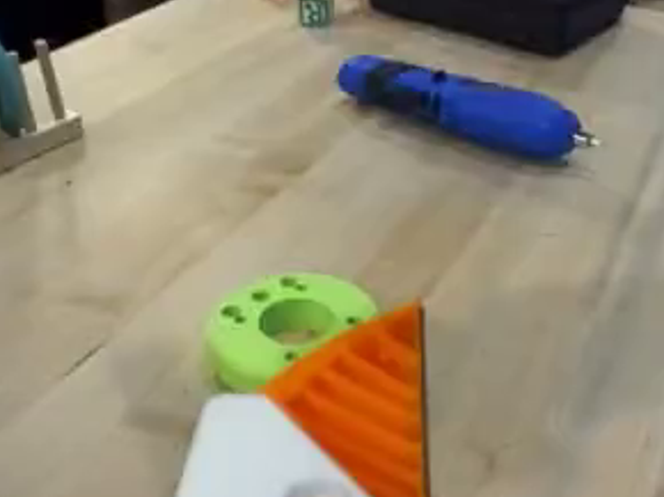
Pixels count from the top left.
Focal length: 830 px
In reality, the screwdriver at [509, 120] is 4.4 centimetres wide.
Along its longest axis, the screwdriver at [509, 120] measures 21.4 centimetres.
The distance between the lens and the screwdriver at [509, 120] is 60.0 centimetres.
